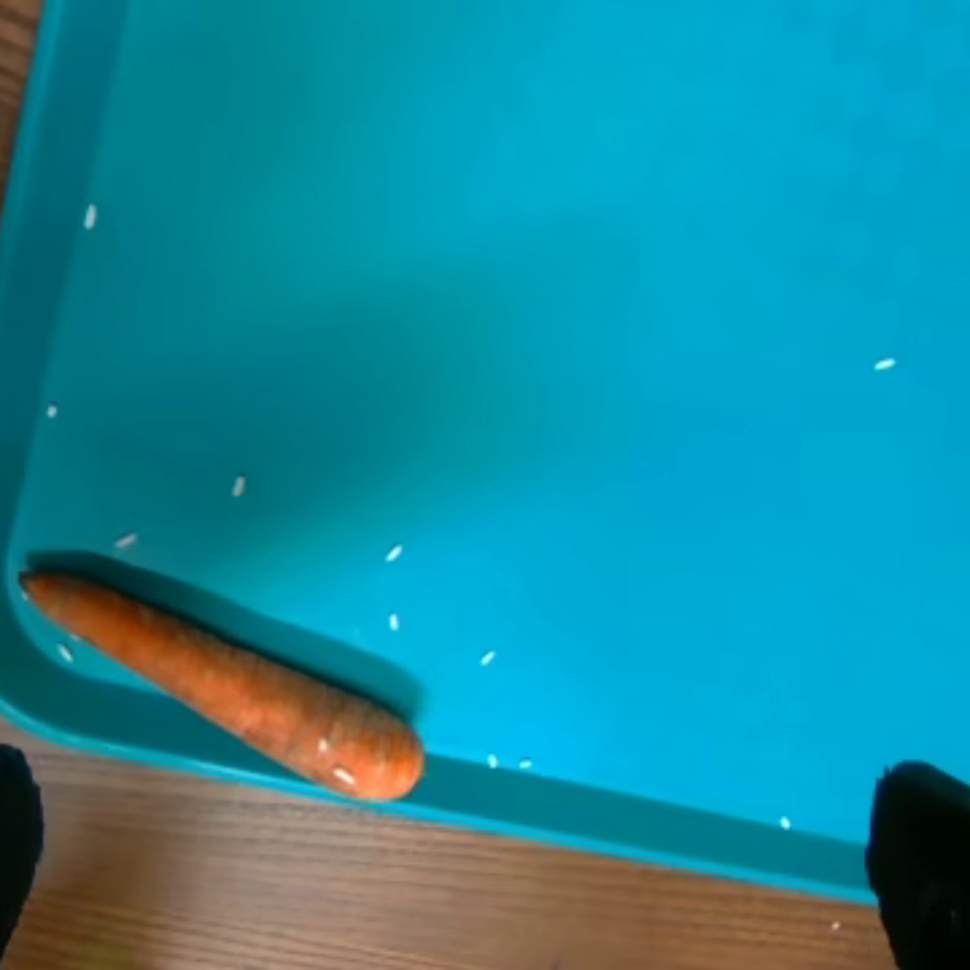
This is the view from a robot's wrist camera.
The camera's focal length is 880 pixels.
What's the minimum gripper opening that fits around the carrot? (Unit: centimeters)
2

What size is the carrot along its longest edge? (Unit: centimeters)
12

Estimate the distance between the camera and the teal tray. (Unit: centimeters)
25

